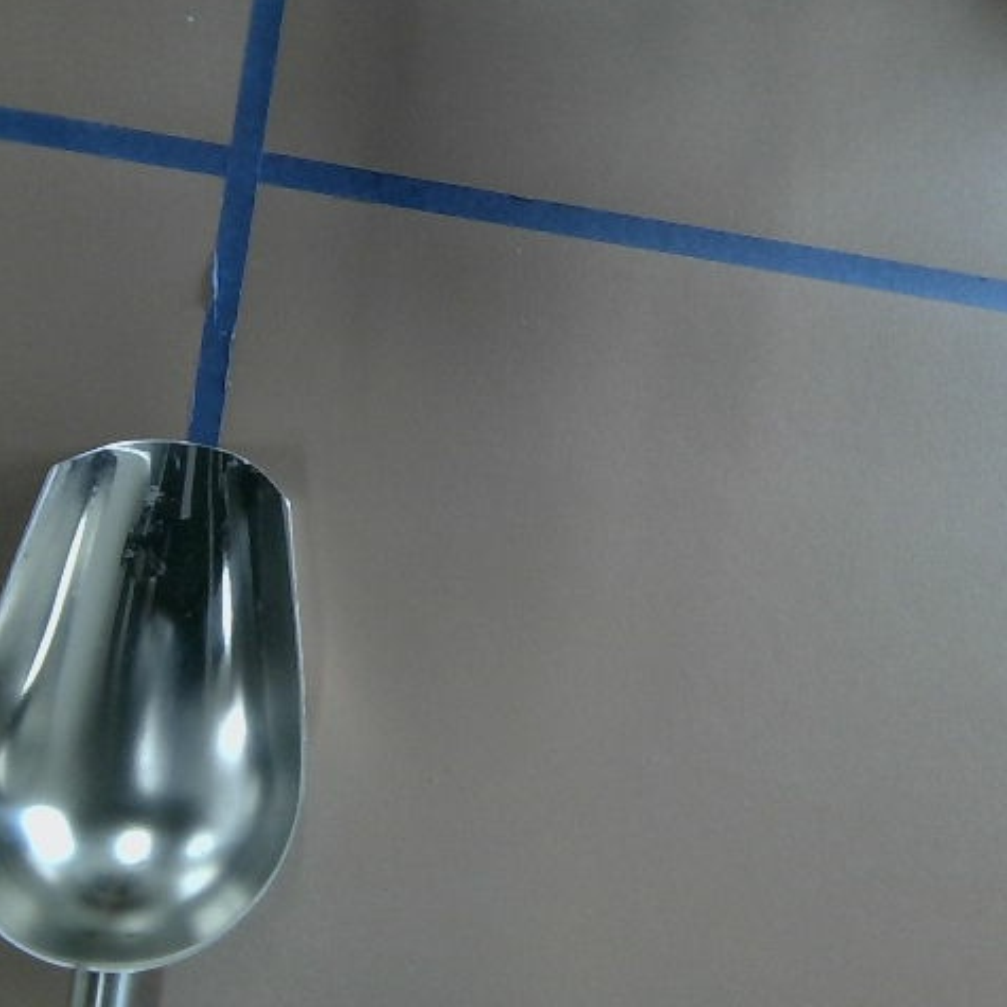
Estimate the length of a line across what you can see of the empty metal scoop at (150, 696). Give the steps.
True span ≈ 14.9 cm
Edge pixels: (61, 965), (232, 454)
Span in pixels = sqrt((232 - 61)^2 + (965 - 454)^2) = 539 px
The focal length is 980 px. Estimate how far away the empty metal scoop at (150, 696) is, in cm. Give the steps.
Distance from the camera = focal length * true span / span in pixels = 980 * 14.9 / 539 = 27.1 cm
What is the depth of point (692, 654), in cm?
32.4
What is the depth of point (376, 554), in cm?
31.4
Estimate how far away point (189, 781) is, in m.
0.28
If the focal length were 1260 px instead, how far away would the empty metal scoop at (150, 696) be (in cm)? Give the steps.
Distance from the camera = focal length * true span / span in pixels = 1260 * 14.9 / 539 = 34.8 cm
